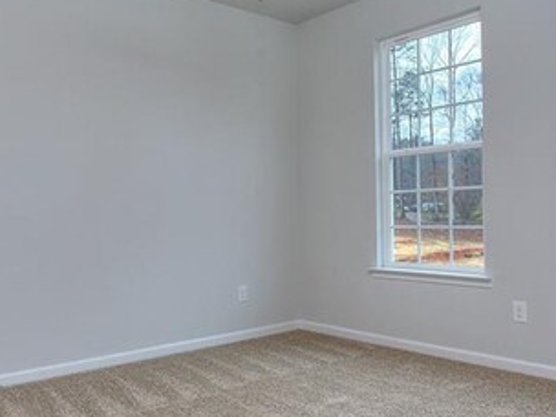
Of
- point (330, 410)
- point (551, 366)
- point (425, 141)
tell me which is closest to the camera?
point (330, 410)

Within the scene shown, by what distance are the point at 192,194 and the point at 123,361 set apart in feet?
4.27

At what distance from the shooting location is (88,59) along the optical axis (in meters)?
3.81

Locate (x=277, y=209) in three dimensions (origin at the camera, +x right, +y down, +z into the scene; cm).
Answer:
(-1, 1, 493)

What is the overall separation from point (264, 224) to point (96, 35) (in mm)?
1954

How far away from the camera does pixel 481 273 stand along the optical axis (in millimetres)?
3874

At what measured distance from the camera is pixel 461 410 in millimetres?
2949

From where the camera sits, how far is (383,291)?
4.41 m

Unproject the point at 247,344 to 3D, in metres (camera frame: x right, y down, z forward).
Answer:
(-0.24, 1.05, 4.43)

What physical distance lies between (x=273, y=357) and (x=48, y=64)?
2454 millimetres

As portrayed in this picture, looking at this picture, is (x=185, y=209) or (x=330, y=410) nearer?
(x=330, y=410)

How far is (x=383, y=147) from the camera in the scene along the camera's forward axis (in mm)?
4518

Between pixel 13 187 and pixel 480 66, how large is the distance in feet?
10.1

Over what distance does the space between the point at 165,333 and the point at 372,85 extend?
2.45m

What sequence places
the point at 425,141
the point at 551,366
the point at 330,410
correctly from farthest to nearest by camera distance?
the point at 425,141 > the point at 551,366 > the point at 330,410

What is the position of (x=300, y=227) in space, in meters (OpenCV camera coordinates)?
(0.19, 0.17, 5.08)

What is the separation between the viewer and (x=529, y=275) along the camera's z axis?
3608 millimetres

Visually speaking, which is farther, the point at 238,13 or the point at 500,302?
the point at 238,13

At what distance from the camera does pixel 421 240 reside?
4.30 metres

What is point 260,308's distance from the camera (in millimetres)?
4784

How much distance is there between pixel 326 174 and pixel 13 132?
8.06 feet

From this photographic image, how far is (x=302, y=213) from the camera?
5.07 meters

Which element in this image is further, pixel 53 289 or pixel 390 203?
pixel 390 203
